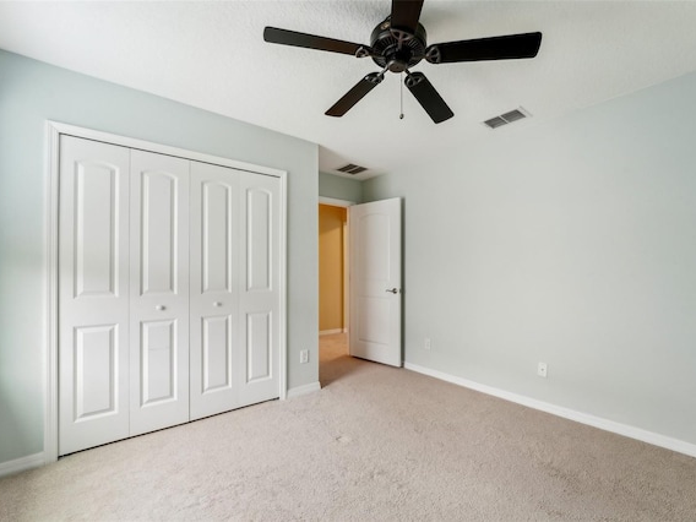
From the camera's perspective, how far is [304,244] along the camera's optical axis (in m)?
3.31

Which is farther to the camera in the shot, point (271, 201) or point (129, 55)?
point (271, 201)

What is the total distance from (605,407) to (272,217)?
3.06m

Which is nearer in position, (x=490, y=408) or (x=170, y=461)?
(x=170, y=461)

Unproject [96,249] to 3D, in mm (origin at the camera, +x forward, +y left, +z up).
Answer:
(2290, 1643, 77)

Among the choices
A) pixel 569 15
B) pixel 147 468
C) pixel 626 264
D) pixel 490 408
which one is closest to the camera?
pixel 569 15

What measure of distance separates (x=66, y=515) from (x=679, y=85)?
14.2 feet

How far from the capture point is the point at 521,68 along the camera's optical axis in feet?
6.92

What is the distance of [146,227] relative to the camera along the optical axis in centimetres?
247

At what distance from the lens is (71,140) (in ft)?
7.32

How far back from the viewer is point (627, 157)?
2.43 meters

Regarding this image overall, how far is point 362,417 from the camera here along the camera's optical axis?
2.72m

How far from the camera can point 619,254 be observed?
8.07ft

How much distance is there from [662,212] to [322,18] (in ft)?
8.28

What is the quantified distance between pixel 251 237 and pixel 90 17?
64.7 inches

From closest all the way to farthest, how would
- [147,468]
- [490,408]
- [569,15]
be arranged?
[569,15] < [147,468] < [490,408]

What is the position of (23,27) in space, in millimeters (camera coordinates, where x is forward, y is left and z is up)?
(1872, 1718, 1241)

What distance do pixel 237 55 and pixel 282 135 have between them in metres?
1.11

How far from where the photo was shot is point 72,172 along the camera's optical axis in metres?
2.23

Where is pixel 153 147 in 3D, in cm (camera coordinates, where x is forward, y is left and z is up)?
(250, 139, 81)

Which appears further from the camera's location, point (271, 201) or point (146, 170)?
point (271, 201)

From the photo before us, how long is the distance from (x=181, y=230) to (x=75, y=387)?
1.20 m

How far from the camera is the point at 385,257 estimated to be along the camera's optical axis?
13.7 ft
